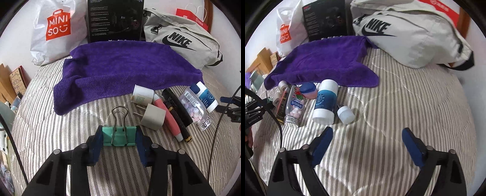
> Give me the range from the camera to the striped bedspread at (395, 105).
Approximately 162 mm.
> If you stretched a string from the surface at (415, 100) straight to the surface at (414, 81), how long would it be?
Approximately 56 mm.
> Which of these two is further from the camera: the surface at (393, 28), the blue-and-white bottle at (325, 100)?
The surface at (393, 28).
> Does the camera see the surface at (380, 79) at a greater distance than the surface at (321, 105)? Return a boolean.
True
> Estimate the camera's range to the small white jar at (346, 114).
Approximately 133 mm.
